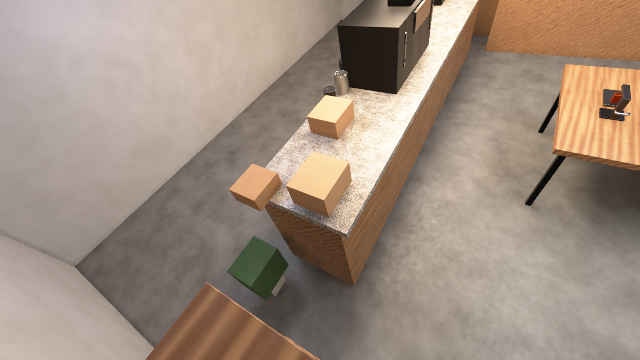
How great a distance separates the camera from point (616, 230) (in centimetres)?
221.1

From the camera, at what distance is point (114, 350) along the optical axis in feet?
5.861

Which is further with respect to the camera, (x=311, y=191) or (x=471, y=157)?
(x=471, y=157)

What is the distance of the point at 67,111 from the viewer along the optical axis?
2.577 metres

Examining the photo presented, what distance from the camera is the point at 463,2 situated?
3.067 m

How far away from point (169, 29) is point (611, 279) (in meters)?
4.798

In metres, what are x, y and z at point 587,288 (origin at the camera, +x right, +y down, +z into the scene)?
(1.992, 0.808, 1.994)

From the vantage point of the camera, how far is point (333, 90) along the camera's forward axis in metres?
2.145

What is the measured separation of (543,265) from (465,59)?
3.310m

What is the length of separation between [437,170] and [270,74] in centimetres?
330.6

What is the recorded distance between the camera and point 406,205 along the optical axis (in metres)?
2.725

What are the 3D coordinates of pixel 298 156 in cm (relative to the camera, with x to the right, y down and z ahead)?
(-15.6, -17.1, 194.5)

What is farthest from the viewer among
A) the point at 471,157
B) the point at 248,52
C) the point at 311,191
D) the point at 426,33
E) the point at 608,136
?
the point at 248,52

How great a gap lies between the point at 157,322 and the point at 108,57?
8.675ft

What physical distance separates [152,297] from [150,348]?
0.499 meters

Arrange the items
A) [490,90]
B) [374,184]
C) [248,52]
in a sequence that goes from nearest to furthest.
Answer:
[374,184]
[490,90]
[248,52]

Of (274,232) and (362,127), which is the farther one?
(274,232)

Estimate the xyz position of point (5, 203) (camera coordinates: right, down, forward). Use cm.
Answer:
(-282.5, 21.1, 240.4)

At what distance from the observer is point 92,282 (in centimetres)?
283.6

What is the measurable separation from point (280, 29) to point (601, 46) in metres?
4.585

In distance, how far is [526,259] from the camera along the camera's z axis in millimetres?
2197

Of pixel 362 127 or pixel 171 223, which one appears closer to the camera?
pixel 362 127

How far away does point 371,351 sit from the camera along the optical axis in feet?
6.541
